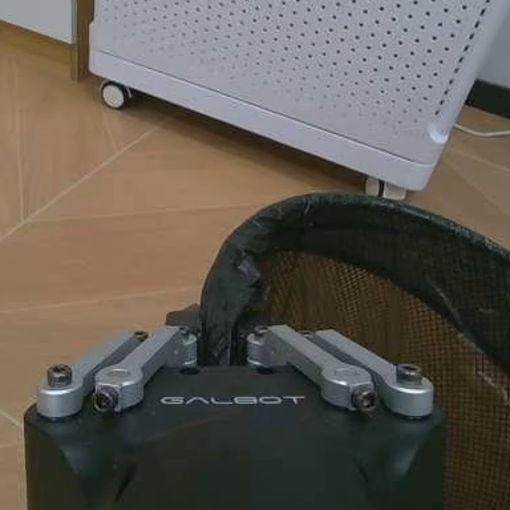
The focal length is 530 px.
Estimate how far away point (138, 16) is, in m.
0.78
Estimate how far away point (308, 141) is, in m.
0.74
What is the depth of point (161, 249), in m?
0.64
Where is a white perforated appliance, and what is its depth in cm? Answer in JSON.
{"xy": [322, 13], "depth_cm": 64.7}
